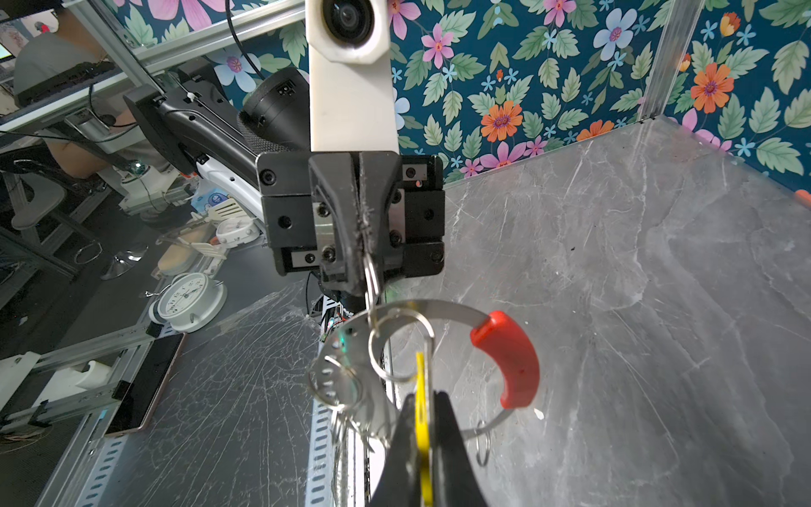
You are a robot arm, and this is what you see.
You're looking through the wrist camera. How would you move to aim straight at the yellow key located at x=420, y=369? 0.0 inches to the left, 0.7 inches up
